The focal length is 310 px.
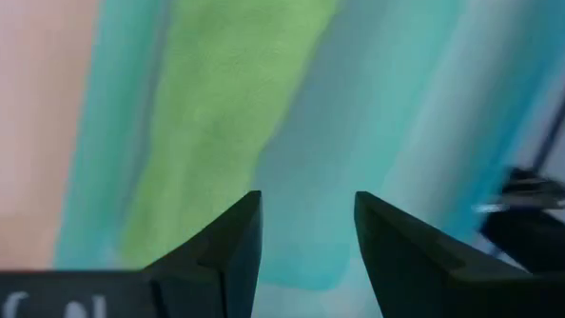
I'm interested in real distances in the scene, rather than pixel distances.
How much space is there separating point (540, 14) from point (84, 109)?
28.3cm

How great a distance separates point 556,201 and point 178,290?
11.28 inches

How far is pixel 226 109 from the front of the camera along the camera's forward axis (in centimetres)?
17.5

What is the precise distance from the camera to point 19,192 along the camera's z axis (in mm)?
166

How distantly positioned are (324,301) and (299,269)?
0.043 metres

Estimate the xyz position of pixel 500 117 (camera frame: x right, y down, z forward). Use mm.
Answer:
(153, -29, 219)

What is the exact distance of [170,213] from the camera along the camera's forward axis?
189 mm

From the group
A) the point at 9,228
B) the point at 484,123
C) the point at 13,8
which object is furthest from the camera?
the point at 484,123

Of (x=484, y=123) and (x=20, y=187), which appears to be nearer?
(x=20, y=187)

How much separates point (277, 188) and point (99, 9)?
0.137 metres

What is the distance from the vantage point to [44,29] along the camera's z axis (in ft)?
0.475

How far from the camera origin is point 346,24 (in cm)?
17.3

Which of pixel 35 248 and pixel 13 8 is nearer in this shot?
pixel 13 8

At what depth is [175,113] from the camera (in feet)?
0.558

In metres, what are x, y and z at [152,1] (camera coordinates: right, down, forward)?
(-0.065, -0.079, 0.151)

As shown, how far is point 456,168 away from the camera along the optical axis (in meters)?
0.224

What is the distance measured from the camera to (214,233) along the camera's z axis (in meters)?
0.071
